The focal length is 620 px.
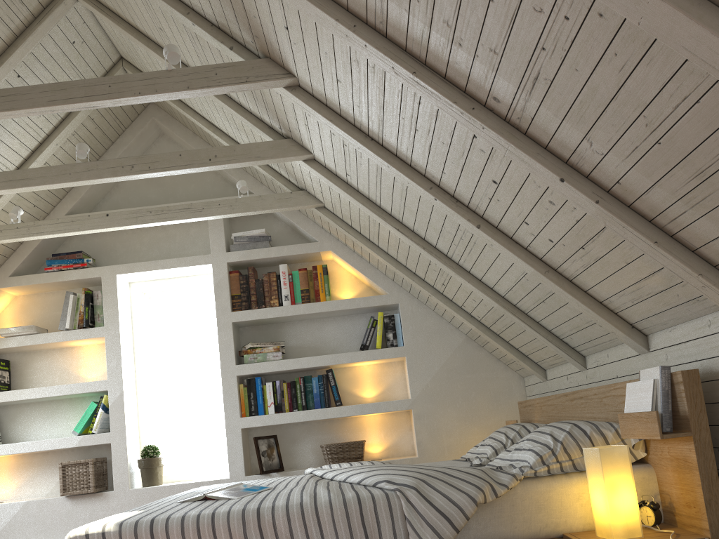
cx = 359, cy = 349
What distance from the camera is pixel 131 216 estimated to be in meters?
3.35

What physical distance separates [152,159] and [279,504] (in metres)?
1.72

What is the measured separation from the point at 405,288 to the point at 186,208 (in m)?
1.35

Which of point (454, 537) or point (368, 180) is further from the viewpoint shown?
point (368, 180)

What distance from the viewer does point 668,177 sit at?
1305mm

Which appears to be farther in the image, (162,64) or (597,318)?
(162,64)

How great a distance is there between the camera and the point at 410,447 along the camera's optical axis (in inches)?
153

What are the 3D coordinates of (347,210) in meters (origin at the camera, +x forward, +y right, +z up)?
(3.14, -0.06, 0.71)

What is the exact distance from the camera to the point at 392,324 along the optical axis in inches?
150

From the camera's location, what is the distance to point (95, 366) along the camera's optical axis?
157 inches

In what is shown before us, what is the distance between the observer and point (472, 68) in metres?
1.44

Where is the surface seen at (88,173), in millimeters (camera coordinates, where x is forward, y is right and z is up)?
(2748, -1208, 784)

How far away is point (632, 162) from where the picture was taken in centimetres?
134

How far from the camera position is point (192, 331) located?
417cm

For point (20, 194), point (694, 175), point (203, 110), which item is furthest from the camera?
point (20, 194)

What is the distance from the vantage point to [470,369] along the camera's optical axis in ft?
12.3

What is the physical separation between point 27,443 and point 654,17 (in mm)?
3871

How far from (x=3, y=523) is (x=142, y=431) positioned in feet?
3.06

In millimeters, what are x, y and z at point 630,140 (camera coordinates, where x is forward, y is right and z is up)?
(1289, 565, 436)

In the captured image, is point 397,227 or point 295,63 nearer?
point 295,63

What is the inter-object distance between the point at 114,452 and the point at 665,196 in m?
3.32

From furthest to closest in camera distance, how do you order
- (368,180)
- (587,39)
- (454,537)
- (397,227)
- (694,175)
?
(397,227) → (368,180) → (454,537) → (694,175) → (587,39)

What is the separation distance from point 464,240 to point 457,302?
86 cm
